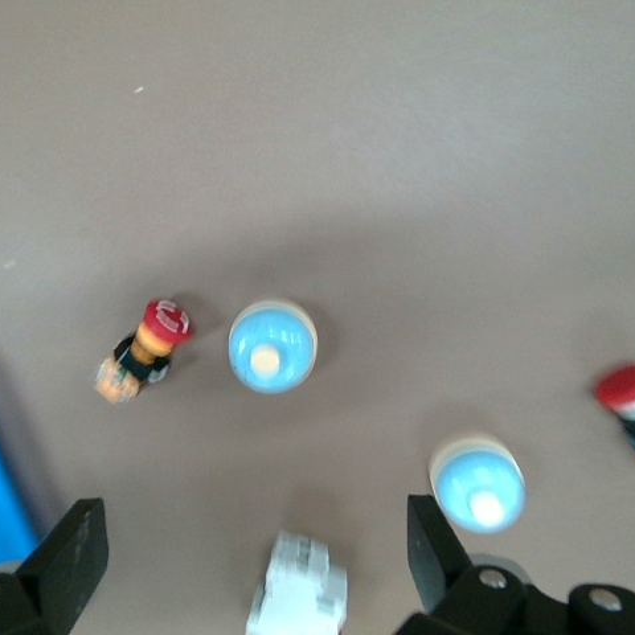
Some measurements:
From the tips of the fingers, how far forward along the approach axis is the white block at (x=299, y=585)? Give it in cm. -> About 20.6cm.
From the tips of the fingers, how far forward along the approach axis is the red cap at (x=140, y=349)? Give it in cm. -> About 20.7cm.
left or right for the red cap at (x=140, y=349) -> Left.
how far is the white block at (x=299, y=585) off the gripper line vertically in the hand cam
Give it in cm. -> Down 16.8cm.
Operator question: is the white block at (x=299, y=585) on the right of the gripper? Reply YES or NO. -> YES.
vertical distance from gripper axis to the red cap at (x=140, y=349) (tool frame)? Give it in cm. -> Up 1.4cm.
